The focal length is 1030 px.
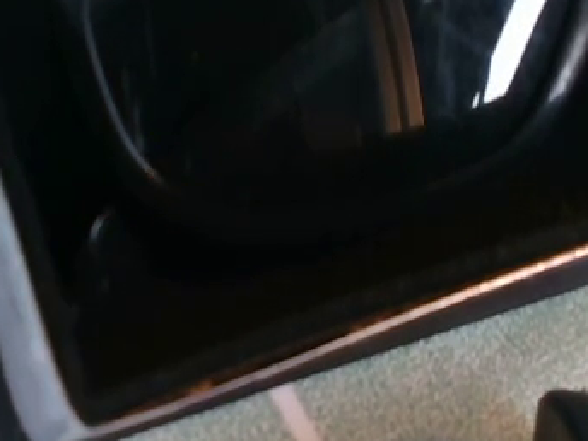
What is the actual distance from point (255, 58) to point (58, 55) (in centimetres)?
1.9

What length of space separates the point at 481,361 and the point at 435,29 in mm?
48

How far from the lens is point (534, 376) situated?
0.14 meters

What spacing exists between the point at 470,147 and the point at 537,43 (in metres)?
0.01

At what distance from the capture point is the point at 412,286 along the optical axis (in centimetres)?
9.8

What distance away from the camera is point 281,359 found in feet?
0.30

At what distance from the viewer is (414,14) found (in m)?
0.10

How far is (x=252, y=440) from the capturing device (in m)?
0.12

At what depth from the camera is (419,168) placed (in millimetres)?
103

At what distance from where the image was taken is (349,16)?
10.3 centimetres

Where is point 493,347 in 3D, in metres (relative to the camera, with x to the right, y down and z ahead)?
(0.026, 0.017, 0.135)

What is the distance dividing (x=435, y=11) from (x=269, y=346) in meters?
0.04

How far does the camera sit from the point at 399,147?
4.03 inches

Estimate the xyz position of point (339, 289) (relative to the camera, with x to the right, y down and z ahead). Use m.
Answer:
(0.004, 0.006, 0.096)

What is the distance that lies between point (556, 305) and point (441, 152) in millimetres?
45

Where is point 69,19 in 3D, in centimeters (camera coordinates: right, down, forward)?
(-2.1, -1.8, 9.5)

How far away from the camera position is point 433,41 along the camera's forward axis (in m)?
0.11

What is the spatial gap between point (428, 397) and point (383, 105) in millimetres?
44
